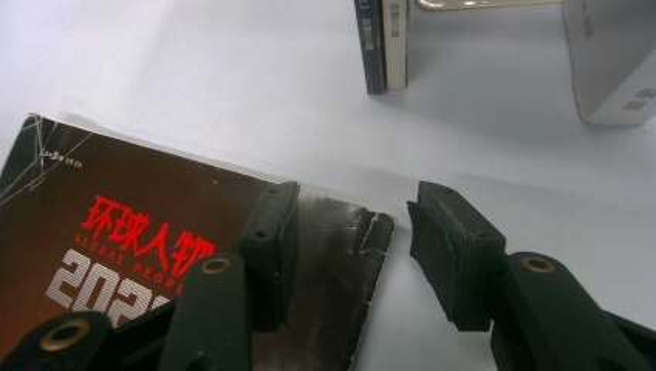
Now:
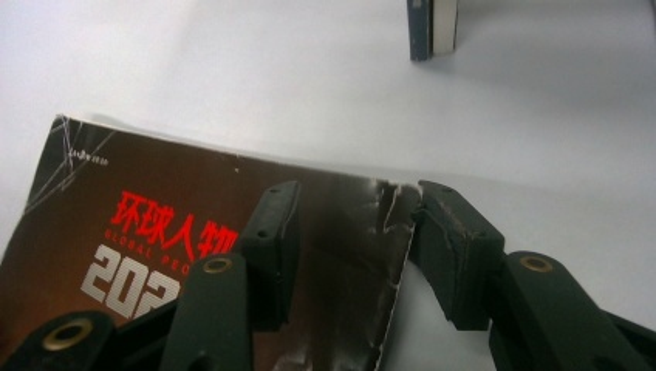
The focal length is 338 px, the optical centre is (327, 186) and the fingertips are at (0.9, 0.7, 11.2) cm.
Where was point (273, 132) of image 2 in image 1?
[244, 147]
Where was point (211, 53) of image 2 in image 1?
[182, 67]
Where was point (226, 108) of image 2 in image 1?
[199, 121]
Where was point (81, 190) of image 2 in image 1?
[51, 192]
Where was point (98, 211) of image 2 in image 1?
[68, 214]
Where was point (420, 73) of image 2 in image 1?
[375, 106]
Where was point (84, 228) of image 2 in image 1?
[52, 230]
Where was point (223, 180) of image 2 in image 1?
[201, 190]
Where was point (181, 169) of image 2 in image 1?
[155, 178]
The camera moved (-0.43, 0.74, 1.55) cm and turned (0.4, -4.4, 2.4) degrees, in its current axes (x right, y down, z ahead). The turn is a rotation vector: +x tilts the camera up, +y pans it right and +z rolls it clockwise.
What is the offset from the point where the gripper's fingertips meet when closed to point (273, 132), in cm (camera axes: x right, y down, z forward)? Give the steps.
Match in image 1: (244, 147)
Lens distortion: small
Without the rotation = (244, 147) rotated by (-0.4, 4.4, -2.4) degrees = (270, 153)
Parallax in y = 153 − 132 = 21 px
Pixels from centre = 153 − 186 = -33 px
Depth = (focal length × move down − pixels from centre × move ahead) / parallax = (338 × 0.74 − (-33) × 1.55) / 21 = (250.12 − (-51.15)) / 21 = 301.27 / 21 = 14.3 cm
Right of the camera = (x − centre x) × depth / focal length = (273 − 327) × 14.3 / 338 = -2.3 cm
Down from the camera = (y − centre y) × depth / focal length = (132 − 186) × 14.3 / 338 = -2.3 cm
Offset = (right, down, depth) − fingertips = (-2.3, -2.3, 14.3) − (0.9, 0.7, 11.2) = (-3.2, -3.0, 3.1) cm
Between the fingers? no
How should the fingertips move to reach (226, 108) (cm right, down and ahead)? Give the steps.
Match in image 1: (199, 121)
Lens distortion: small
Without the rotation = (199, 121) rotated by (-0.4, 4.4, -2.4) degrees = (226, 130)
Parallax in y = 130 − 108 = 22 px
Pixels from centre = 130 − 186 = -56 px
Depth = (focal length × move down − pixels from centre × move ahead) / parallax = (338 × 0.74 − (-56) × 1.55) / 22 = (250.12 − (-86.8)) / 22 = 336.92 / 22 = 15.3 cm
Right of the camera = (x − centre x) × depth / focal length = (226 − 327) × 15.3 / 338 = -4.6 cm
Down from the camera = (y − centre y) × depth / focal length = (108 − 186) × 15.3 / 338 = -3.5 cm
Offset = (right, down, depth) − fingertips = (-4.6, -3.5, 15.3) − (0.9, 0.7, 11.2) = (-5.5, -4.2, 4.1) cm
Between the fingers? no
